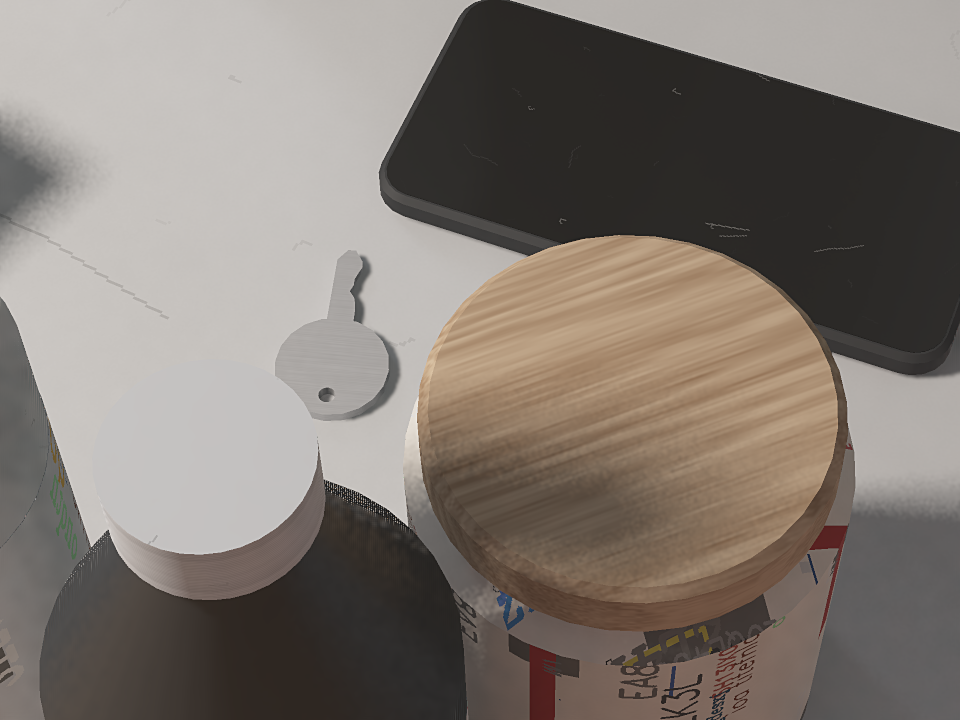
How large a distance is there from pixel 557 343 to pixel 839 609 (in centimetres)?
12.7

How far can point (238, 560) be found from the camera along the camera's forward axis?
0.311m

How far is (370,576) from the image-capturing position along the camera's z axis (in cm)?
34.5

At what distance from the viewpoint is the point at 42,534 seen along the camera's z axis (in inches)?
16.56

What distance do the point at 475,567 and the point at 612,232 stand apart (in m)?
0.167

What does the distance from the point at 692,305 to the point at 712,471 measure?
0.116 ft

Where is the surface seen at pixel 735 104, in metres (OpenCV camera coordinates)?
(0.064, -0.064, 0.592)

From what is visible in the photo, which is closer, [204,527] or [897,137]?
[204,527]

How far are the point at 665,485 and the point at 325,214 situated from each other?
192 mm

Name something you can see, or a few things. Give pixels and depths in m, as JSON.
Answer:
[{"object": "jar", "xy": [633, 485], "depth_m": 0.418}]

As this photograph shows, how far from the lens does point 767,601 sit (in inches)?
16.69

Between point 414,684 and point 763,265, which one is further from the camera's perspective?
point 763,265

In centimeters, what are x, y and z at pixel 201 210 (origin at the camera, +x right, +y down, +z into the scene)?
(-6.9, -3.7, 58.8)

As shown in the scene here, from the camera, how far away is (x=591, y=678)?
16.81 inches

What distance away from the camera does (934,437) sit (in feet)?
1.801

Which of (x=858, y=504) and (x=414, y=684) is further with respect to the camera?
(x=858, y=504)

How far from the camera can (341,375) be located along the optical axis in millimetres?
558

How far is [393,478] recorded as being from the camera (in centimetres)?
54.6
